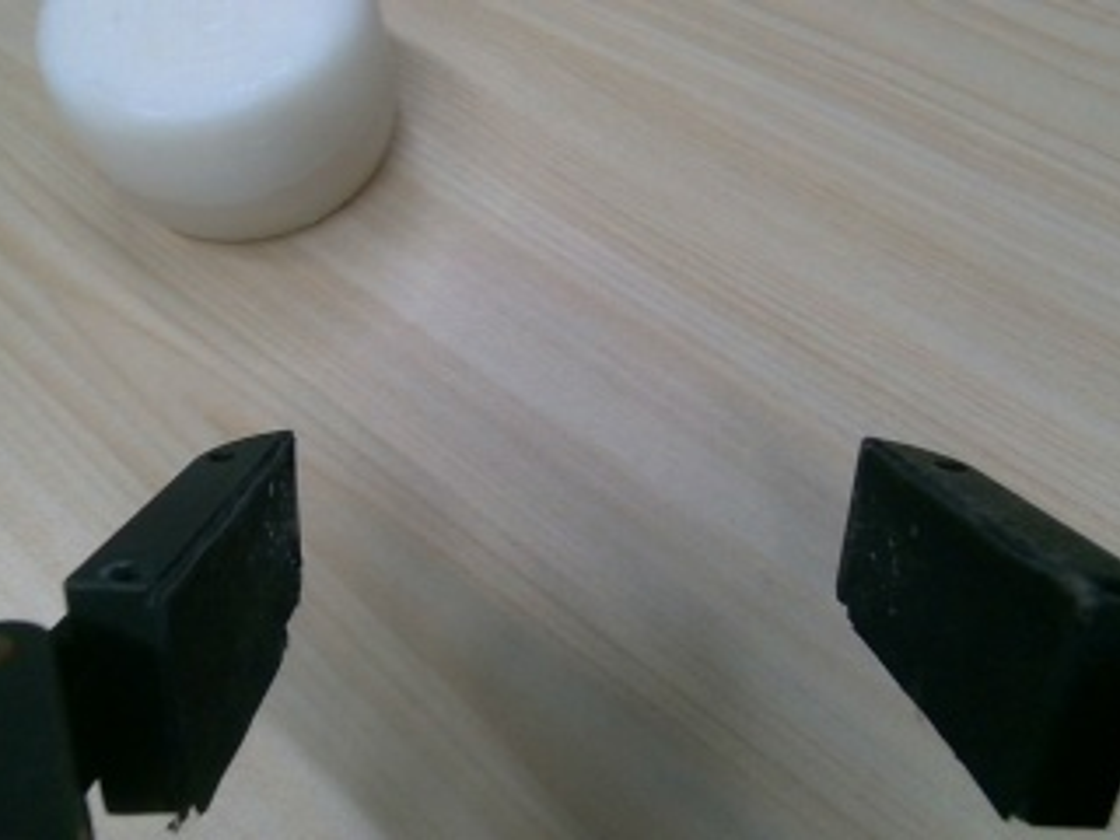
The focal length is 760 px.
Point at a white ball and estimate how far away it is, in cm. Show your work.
Pixel: (222, 96)
Edges: (68, 120), (393, 120)
Size in the image = 393 - 68 = 325 px
Physical size ≈ 6.0 cm
Distance = focal length × physical size / size in the image = 760 × 6.0 / 325 = 14.0 cm
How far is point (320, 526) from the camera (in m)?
0.141
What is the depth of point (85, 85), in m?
0.135
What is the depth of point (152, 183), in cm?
14.0
